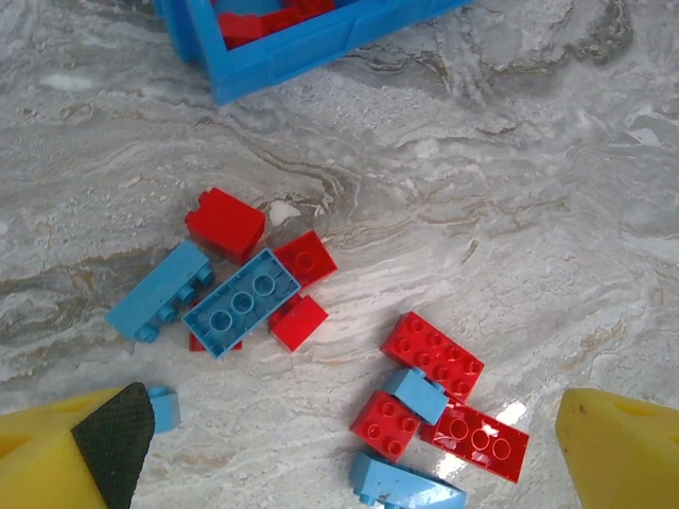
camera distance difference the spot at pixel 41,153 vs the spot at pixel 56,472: 21.3 cm
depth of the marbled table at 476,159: 35.3 cm
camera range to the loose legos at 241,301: 24.9 cm
